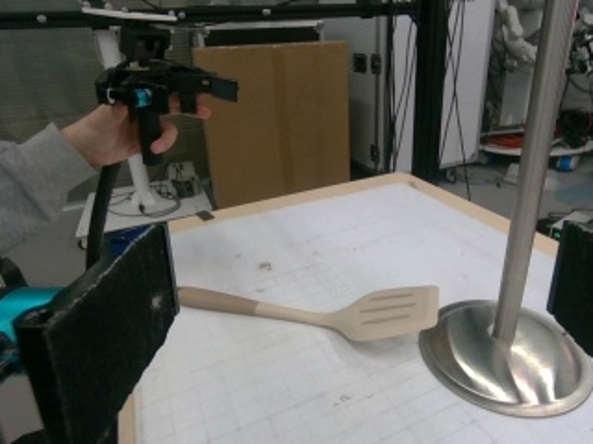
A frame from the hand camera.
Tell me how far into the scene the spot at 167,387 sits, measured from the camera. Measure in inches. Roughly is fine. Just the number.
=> 14
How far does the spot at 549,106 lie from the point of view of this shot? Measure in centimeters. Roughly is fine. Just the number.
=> 26
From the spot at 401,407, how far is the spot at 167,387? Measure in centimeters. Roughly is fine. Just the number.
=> 20
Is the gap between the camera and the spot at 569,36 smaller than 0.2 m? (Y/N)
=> N.
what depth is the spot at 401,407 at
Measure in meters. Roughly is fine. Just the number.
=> 0.32
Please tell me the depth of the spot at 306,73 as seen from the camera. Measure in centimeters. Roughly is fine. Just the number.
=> 207
